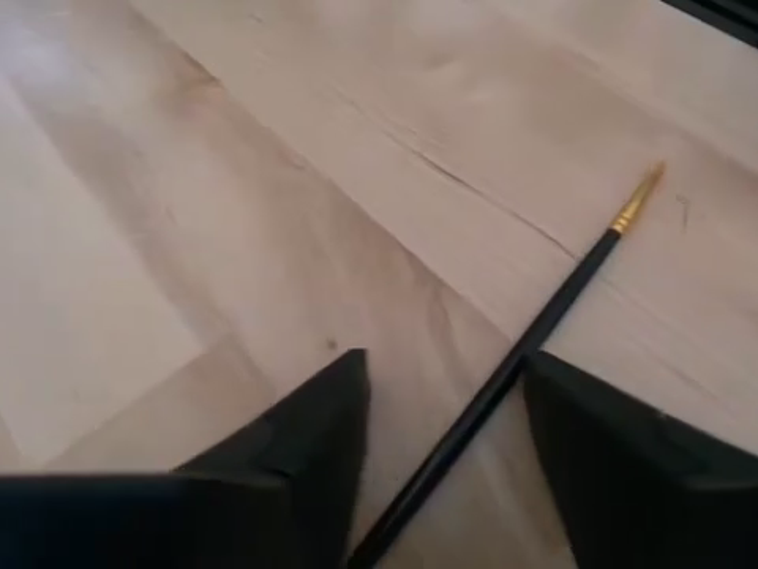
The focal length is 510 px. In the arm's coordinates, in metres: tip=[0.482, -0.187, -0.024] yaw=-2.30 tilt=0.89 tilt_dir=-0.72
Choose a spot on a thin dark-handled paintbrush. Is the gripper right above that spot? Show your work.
Thin dark-handled paintbrush: pixel (484, 403)
Spot straight below the gripper: (449, 378)
Offset right in the image ≈ 0.004 m
Offset up in the image ≈ -0.012 m
Image right, in the arm's axes = (cos(yaw), sin(yaw)) = (cos(-2.30), sin(-2.30)) = (-0.666, -0.746)
Image up, in the arm's axes = (-sin(yaw), cos(yaw)) = (0.746, -0.666)
Move = offset right · image right + offset up · image up = 0.004 · (-0.666, -0.746) + (-0.012) · (0.746, -0.666) = (-0.012, 0.005) m
Target = tip + move = (0.482, -0.187) + (-0.012, 0.005) = (0.470, -0.182) m
Distance to move = √((-0.012)² + 0.005²) = 0.013 m
Lined up (within 0.02 m)? 0.013 < 0.02, so yes
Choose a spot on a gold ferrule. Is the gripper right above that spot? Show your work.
Gold ferrule: pixel (630, 211)
Spot straight below the gripper: (449, 378)
Offset right in the image ≈ 0.039 m
Offset up in the image ≈ 0.030 m
Image right, in the arm's axes = (cos(yaw), sin(yaw)) = (cos(-2.30), sin(-2.30)) = (-0.666, -0.746)
Image up, in the arm's axes = (-sin(yaw), cos(yaw)) = (0.746, -0.666)
Move = offset right · image right + offset up · image up = 0.039 · (-0.666, -0.746) + 0.030 · (0.746, -0.666) = (-0.004, -0.049) m
Target = tip + move = (0.482, -0.187) + (-0.004, -0.049) = (0.478, -0.236) m
Distance to move = √((-0.004)² + (-0.049)²) = 0.049 m
Lined up (within 0.02 m)? 0.049 ≥ 0.02, so no
